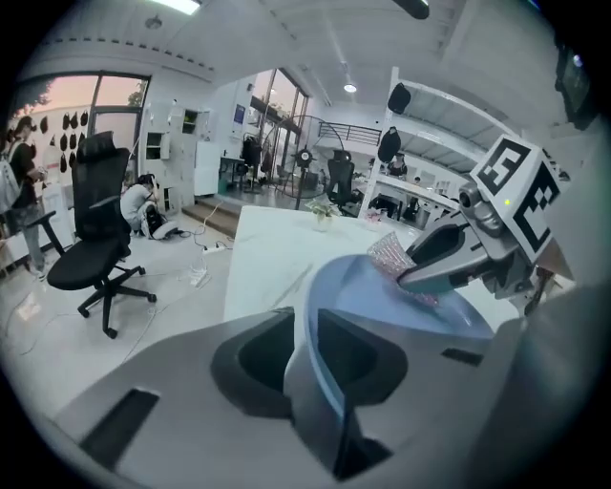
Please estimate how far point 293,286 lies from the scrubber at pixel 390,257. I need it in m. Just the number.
0.12

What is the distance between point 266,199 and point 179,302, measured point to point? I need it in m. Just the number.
2.50

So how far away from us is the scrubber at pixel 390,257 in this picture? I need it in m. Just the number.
0.16

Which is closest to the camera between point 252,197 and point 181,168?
point 181,168

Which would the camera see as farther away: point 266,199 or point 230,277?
point 266,199

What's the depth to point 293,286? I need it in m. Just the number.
0.17

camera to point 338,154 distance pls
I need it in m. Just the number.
2.09

